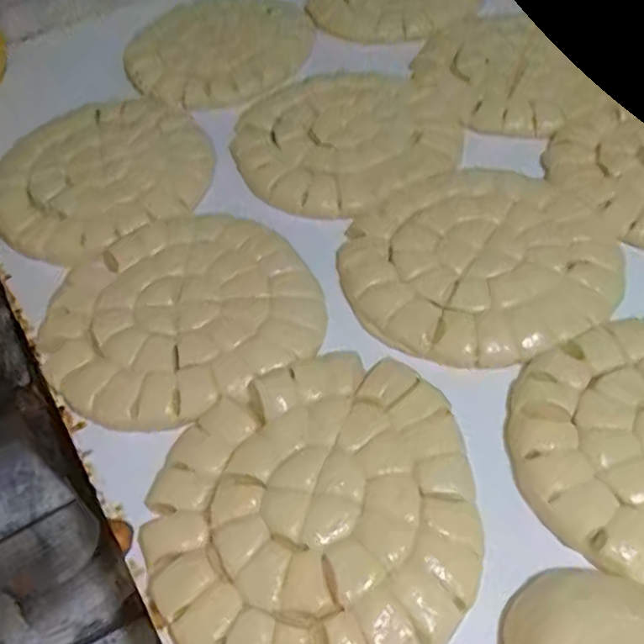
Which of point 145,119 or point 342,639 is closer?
point 342,639

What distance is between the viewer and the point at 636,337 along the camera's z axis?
69.8 cm

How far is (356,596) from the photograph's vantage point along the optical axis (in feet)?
1.820

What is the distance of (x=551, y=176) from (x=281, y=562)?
60.0 centimetres

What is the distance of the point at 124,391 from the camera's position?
0.681m

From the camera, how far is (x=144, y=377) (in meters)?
0.684

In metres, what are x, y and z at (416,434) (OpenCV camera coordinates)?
(0.094, 0.112, 0.642)

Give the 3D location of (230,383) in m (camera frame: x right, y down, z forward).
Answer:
(-0.096, 0.065, 0.677)

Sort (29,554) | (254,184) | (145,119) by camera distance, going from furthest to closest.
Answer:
(29,554), (145,119), (254,184)

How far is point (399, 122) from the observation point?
0.907 meters

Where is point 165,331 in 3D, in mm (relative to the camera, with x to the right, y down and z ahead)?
(-174, 11, 715)

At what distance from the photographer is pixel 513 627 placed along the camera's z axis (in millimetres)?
542

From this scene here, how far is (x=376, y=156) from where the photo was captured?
869 millimetres

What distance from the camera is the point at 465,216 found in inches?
31.67

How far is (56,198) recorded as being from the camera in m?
0.824

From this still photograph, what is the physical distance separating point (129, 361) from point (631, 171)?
667 mm

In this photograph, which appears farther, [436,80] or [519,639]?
[436,80]

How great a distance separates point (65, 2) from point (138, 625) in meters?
1.202

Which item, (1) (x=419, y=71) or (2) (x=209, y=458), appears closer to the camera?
(2) (x=209, y=458)

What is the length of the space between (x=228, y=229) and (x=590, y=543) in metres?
0.523

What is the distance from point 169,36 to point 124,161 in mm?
304

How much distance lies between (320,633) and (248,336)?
308mm

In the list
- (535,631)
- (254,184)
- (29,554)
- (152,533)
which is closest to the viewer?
(535,631)
